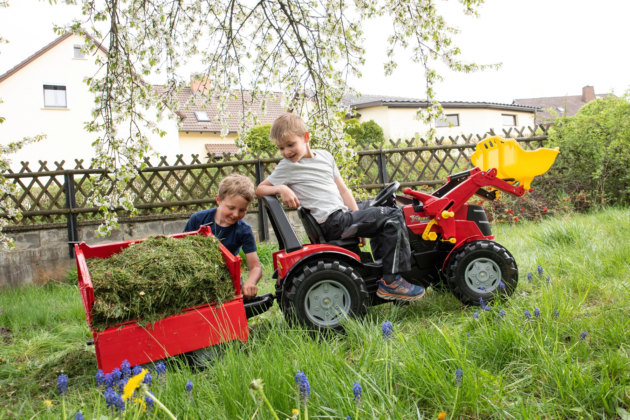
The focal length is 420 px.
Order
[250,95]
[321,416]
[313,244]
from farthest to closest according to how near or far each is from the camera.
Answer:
[250,95], [313,244], [321,416]

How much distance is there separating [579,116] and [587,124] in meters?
0.27

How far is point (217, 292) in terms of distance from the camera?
238cm

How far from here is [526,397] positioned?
156 cm

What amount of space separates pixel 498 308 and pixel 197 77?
15.1 feet

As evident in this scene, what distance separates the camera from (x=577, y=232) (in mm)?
4113

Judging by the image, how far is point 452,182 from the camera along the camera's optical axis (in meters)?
2.99

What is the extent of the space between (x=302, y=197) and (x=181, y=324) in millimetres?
1105

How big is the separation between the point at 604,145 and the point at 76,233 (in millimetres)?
8197

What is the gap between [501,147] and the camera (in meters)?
2.79

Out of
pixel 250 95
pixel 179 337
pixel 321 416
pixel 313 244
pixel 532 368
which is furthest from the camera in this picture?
pixel 250 95

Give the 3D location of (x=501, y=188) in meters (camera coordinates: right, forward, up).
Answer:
(1.26, 2.85, 0.15)

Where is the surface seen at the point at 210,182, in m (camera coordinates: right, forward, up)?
(-1.62, 6.54, 0.43)

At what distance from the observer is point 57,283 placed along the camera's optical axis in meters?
5.90

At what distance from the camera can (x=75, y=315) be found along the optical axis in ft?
12.6

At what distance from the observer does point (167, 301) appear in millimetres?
2246

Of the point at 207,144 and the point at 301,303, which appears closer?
the point at 301,303

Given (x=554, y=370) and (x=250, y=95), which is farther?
(x=250, y=95)

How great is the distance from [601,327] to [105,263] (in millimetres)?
2646

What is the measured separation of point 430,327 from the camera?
2197mm

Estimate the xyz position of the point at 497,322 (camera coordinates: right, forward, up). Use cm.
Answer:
(90, 208, -56)

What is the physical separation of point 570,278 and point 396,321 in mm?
1309

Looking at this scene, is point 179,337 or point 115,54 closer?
point 179,337
